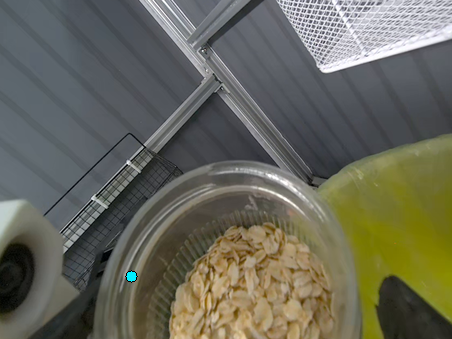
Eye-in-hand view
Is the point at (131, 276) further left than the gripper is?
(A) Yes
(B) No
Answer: A
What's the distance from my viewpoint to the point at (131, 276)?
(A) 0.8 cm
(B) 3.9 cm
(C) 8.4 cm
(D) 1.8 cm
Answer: C
